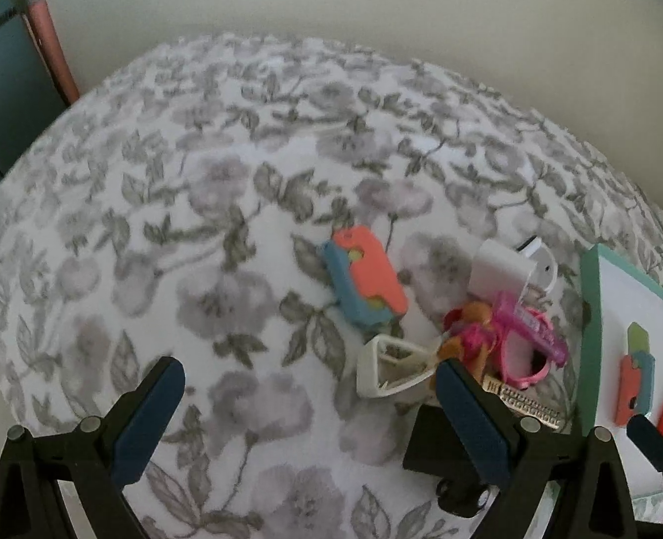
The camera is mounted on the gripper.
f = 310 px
I'd like the distance from the camera to point [380, 23]. -> Around 38.9cm.
Between point [517, 404] and point [355, 265], how far is it? -> Around 14.8cm.
Checking: how far is point [355, 265] from my camera right now? -> Around 20.2cm.
